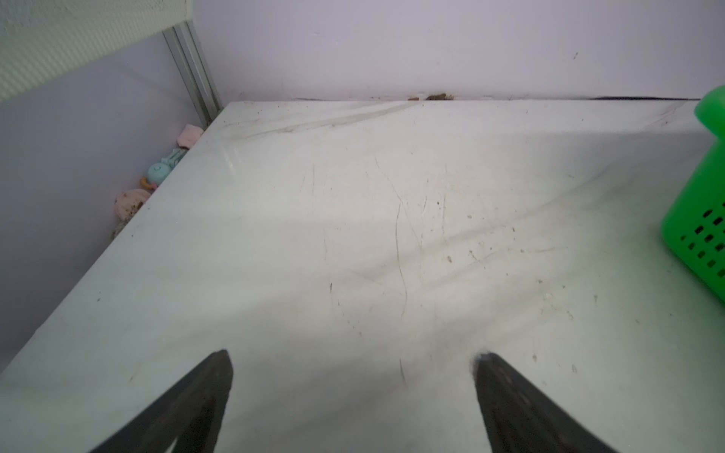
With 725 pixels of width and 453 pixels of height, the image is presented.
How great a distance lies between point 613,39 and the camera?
32.7cm

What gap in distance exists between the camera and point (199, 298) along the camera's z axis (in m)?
0.19

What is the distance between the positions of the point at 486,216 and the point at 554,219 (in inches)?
2.29

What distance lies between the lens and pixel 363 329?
0.17 metres

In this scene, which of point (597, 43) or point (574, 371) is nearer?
point (574, 371)

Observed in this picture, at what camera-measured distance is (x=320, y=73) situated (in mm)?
393

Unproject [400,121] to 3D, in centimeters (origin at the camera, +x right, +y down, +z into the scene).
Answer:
(5.7, -13.0, 34.7)

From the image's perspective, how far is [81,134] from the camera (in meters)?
0.24

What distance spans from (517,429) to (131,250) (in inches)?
11.30

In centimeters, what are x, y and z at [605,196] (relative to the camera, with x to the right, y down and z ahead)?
(23.3, -2.3, 23.8)

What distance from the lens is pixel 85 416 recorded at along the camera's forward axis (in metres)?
0.14

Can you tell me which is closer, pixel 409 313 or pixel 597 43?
pixel 409 313

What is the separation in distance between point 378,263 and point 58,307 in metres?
0.24

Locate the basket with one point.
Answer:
(706, 219)

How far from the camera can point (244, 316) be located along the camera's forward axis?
175 mm

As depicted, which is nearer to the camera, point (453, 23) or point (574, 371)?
point (574, 371)

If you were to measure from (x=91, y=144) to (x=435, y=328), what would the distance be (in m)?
0.36

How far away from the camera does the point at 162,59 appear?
34.1 cm
